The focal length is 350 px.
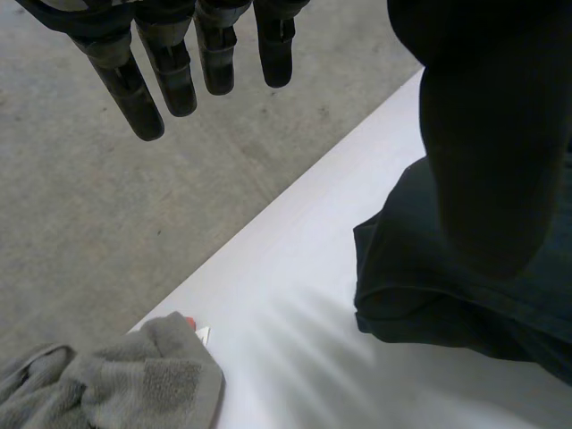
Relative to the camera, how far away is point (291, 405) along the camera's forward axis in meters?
0.268

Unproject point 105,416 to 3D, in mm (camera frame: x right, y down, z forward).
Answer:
(-157, 172, 300)

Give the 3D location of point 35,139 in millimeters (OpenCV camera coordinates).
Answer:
(-406, -125, 561)

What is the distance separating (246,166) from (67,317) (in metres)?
0.417

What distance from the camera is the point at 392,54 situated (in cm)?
81.8

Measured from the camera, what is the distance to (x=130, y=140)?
618 millimetres

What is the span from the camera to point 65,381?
1.024 feet

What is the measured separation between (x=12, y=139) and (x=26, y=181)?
6.7 cm

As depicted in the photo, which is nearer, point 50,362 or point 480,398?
point 480,398

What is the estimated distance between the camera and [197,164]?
2.177ft

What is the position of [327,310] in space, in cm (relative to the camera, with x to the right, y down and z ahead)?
(3.9, 8.9, 33.4)

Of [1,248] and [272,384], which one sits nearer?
[272,384]

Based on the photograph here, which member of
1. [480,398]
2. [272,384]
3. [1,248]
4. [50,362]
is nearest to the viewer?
[480,398]

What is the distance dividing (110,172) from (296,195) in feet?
1.083

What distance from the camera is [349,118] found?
2.572ft

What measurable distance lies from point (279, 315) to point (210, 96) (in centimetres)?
46.0

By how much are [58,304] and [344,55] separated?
74.0 centimetres

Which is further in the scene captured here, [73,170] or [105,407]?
[73,170]

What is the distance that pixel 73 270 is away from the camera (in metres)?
0.597

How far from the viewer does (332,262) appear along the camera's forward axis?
1.304ft

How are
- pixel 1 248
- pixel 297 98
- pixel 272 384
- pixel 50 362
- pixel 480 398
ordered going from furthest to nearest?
pixel 297 98, pixel 1 248, pixel 50 362, pixel 272 384, pixel 480 398

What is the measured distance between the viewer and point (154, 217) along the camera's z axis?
25.30 inches

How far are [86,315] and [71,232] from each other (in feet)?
0.482
